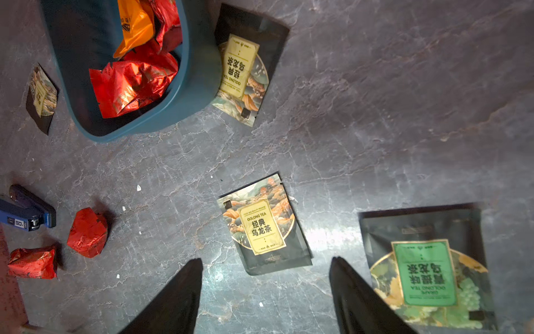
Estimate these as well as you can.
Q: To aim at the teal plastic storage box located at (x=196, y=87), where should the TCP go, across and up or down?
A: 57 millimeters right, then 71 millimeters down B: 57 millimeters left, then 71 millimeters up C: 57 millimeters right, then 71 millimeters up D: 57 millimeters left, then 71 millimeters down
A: B: 57 millimeters left, then 71 millimeters up
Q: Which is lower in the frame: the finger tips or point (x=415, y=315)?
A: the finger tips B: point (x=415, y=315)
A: B: point (x=415, y=315)
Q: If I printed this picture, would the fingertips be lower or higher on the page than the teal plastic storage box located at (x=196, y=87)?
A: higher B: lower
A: B: lower
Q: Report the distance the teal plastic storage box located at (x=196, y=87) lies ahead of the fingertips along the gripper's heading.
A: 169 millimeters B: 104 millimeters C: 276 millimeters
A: B: 104 millimeters
